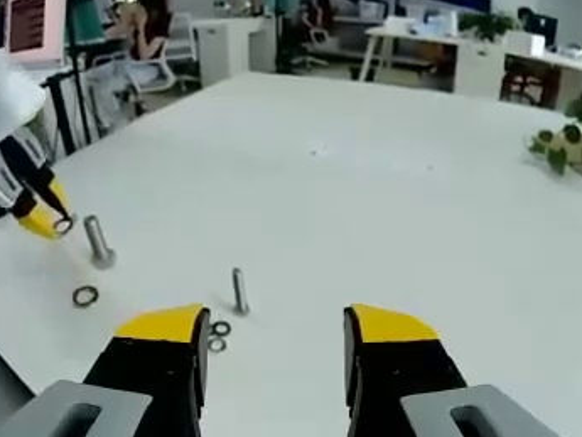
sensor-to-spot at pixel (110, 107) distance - 231.7 cm.
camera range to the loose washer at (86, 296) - 35.8 cm.
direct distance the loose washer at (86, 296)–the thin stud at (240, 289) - 18.7 cm.
